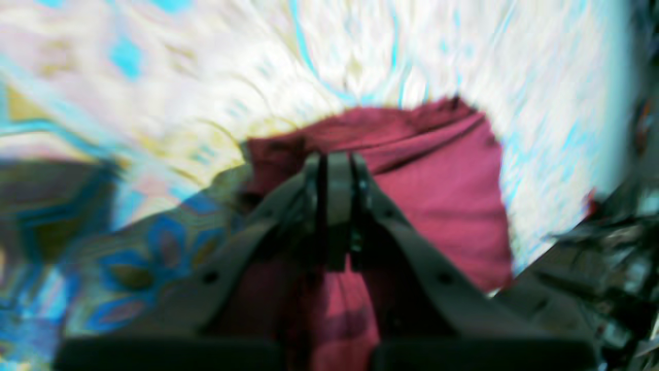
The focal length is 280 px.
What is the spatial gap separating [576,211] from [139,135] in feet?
2.367

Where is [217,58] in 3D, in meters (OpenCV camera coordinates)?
(-0.056, -0.062, 0.134)

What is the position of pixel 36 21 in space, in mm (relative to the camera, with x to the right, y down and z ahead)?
(-106, -60, 97)

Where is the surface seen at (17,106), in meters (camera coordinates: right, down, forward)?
(-0.113, -0.029, 0.097)

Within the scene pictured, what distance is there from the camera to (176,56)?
12.4cm

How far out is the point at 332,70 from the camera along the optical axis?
174 millimetres

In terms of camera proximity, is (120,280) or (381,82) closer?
(120,280)

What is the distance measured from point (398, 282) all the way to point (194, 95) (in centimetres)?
12.1

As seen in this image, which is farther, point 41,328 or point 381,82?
point 381,82

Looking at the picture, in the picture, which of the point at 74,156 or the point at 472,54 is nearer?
the point at 74,156

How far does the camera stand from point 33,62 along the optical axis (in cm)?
9.8

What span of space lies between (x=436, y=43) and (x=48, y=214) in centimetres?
26.7

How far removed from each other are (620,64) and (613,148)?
19.6 cm

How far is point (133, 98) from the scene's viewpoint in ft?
0.384

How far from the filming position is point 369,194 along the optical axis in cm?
9.5

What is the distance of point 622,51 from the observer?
64.1 cm

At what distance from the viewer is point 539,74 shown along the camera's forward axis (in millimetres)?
372

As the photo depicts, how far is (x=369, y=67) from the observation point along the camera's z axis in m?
0.192

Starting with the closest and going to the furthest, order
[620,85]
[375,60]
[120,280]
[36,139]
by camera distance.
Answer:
[36,139] → [120,280] → [375,60] → [620,85]

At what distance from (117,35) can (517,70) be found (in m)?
0.382

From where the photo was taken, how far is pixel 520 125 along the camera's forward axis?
354 millimetres

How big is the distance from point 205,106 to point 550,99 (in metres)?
0.475

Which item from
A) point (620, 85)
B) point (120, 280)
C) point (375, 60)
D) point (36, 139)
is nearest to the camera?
point (36, 139)
